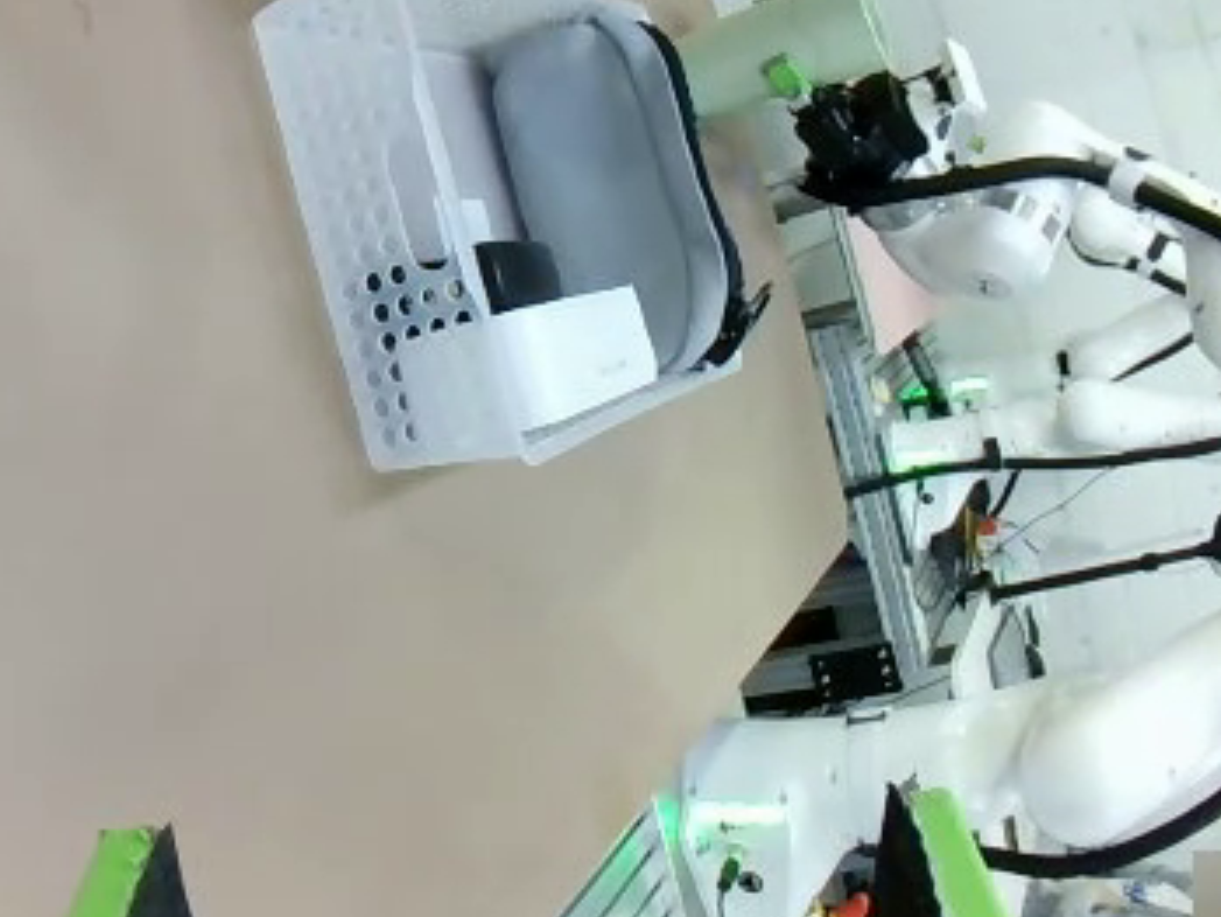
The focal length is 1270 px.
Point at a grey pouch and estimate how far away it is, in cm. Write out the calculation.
Location: (593, 96)
Edge pixels: (553, 24), (690, 369)
Size in the image = sqrt((690 - 553)**2 + (369 - 24)**2) = 371 px
True size ~ 18.9 cm
Distance from the camera = focal length * true size / size in the image = 1270 * 18.9 / 371 = 64.7 cm
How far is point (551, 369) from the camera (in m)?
0.501
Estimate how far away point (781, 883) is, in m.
0.983
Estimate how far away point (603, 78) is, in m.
0.623
